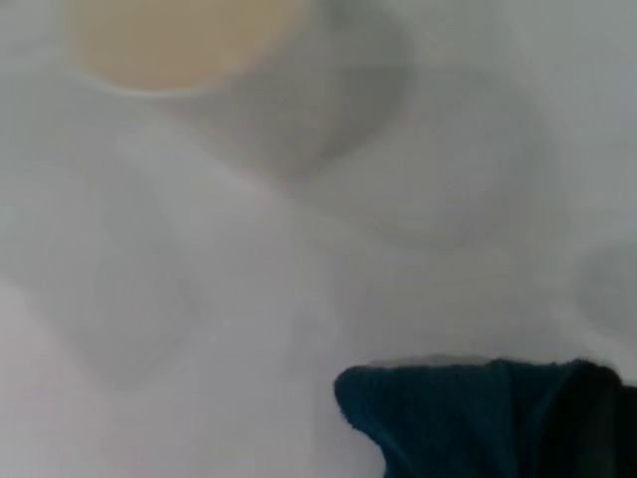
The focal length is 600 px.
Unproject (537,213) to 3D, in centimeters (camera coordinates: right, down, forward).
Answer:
(9.1, -1.1, 25.9)

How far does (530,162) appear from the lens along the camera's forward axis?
26.4 centimetres

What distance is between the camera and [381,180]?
0.270m

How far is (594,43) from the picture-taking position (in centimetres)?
27.3

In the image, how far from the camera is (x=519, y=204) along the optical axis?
10.28 inches

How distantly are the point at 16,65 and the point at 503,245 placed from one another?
0.830 feet

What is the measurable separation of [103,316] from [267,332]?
0.075m

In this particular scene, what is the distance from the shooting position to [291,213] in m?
0.271

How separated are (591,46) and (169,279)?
216 millimetres

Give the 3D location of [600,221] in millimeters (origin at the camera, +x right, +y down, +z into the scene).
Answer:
(116, -8, 256)

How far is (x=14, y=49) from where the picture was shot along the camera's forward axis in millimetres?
308

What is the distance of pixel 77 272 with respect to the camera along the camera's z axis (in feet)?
0.910

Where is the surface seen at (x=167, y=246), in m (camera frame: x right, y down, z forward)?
(-0.072, 0.003, 0.274)

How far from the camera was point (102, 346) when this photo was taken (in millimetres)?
268

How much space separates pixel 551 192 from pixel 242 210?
0.446ft

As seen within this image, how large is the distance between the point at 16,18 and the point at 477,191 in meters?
0.247

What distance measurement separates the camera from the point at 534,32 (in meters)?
0.277

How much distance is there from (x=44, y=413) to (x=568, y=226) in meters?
0.239
